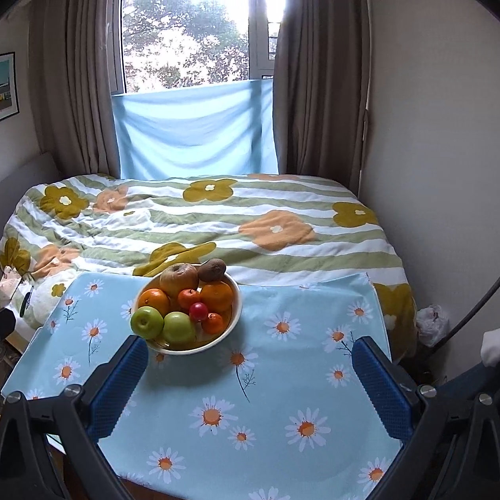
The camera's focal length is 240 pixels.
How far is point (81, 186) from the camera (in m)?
1.203
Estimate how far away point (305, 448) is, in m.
0.256
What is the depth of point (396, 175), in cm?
94.5
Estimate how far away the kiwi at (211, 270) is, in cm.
43.6
